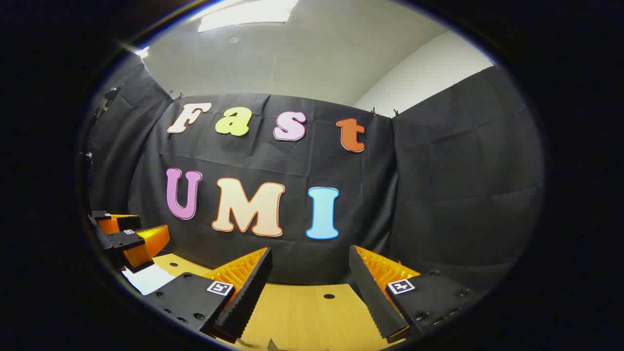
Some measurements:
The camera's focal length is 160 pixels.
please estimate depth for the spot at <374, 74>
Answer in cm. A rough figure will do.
about 173 centimetres
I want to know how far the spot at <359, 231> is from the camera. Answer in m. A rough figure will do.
about 0.81 metres
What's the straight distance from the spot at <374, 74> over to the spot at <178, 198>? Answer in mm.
about 2792 millimetres
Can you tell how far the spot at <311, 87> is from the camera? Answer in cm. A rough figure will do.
about 222 centimetres
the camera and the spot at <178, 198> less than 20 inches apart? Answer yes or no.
no
